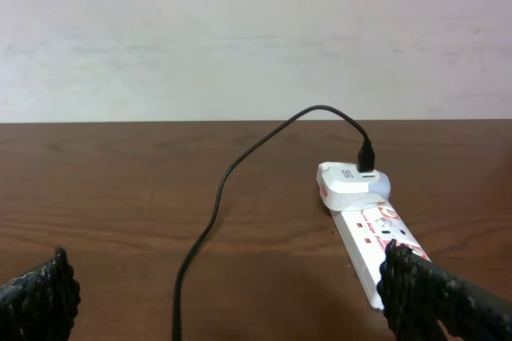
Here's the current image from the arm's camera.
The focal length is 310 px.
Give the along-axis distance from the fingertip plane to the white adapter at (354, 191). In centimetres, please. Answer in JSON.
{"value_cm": 21.2}

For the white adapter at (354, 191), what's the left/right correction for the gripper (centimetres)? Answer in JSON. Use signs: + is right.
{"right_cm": 13.7}

